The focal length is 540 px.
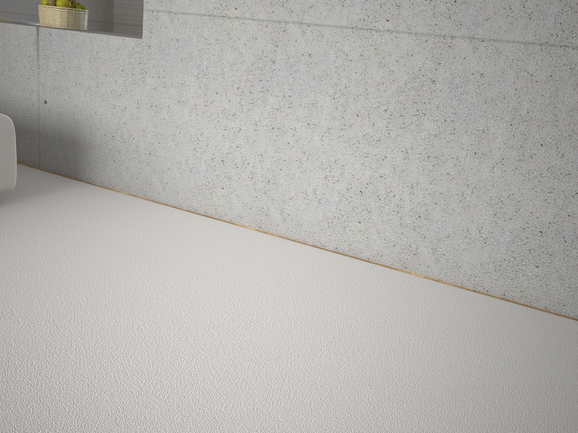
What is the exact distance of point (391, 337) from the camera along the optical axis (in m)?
2.17

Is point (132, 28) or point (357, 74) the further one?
point (132, 28)

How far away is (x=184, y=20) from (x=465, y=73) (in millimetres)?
1636

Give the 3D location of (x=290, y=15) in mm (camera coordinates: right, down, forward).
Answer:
(10, -1059, 2788)

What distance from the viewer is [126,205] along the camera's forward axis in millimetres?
3382

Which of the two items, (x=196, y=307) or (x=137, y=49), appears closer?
(x=196, y=307)

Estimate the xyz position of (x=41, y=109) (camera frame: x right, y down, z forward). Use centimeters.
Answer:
(-177, -76, 383)

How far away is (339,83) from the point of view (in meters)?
2.75

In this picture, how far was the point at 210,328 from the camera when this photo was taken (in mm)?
2103

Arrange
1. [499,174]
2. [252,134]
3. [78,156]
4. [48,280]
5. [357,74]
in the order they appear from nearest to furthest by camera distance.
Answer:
[48,280], [499,174], [357,74], [252,134], [78,156]

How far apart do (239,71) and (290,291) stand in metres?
1.30

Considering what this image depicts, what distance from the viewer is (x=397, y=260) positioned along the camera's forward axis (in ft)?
9.31

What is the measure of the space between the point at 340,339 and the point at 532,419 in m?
0.70

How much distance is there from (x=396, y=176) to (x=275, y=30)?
101 centimetres

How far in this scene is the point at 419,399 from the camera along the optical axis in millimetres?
1816

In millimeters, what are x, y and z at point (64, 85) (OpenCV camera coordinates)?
(-1544, -900, 3670)

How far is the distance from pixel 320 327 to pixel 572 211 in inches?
48.7

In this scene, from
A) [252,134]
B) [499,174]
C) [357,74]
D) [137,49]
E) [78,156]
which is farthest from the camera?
[78,156]

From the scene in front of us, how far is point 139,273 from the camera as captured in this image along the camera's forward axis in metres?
2.49

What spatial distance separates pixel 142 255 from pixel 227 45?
1258mm

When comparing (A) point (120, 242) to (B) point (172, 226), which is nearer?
(A) point (120, 242)

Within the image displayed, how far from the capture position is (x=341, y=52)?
2.71 meters

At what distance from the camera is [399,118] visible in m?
2.66
